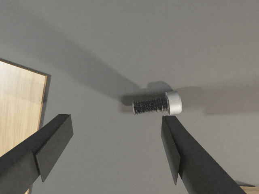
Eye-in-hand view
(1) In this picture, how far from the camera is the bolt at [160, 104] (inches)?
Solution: 4.8
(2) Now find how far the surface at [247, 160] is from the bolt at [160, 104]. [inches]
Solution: 4.4
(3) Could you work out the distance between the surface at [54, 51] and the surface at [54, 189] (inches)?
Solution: 6.0
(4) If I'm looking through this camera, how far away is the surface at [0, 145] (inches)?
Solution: 6.1
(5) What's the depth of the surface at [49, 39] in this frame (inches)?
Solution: 4.8
